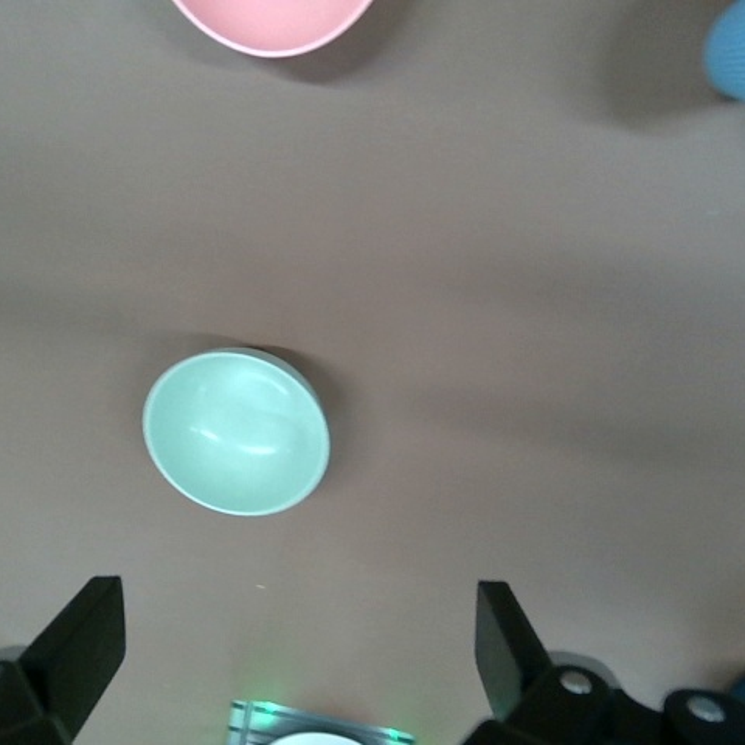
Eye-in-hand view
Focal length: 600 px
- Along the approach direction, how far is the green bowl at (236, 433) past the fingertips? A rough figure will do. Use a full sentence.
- The approach-axis offset between the TCP and the green bowl at (236, 433) is 33 cm.
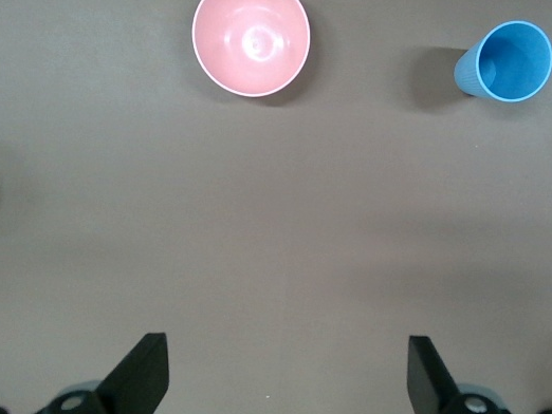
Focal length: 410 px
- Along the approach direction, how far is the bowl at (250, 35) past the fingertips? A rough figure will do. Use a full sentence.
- The approach-axis offset between the TCP and the bowl at (250, 35) is 37 cm.
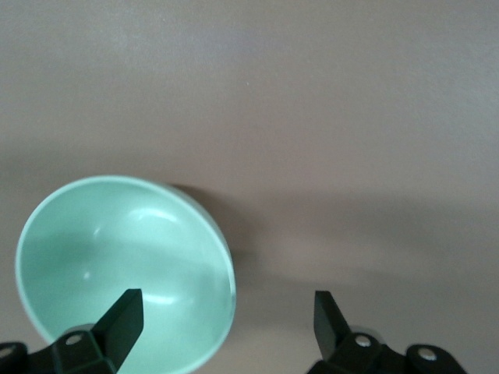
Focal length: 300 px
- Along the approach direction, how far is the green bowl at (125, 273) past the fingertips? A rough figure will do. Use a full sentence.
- The approach-axis offset between the TCP and the green bowl at (125, 273) is 7 cm.
